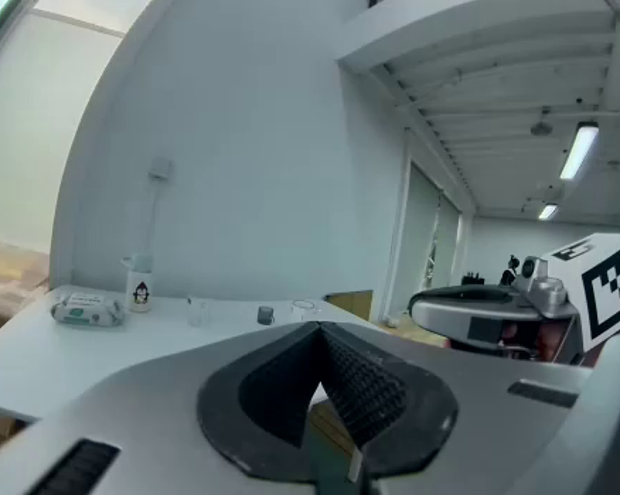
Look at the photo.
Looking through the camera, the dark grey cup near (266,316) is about 72.8 cm away.
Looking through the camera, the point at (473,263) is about 438.8 cm away.
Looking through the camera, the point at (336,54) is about 117.0 cm away.
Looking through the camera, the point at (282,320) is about 80.4 cm away.
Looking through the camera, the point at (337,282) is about 152.0 cm away.
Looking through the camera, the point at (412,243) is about 275.2 cm away.
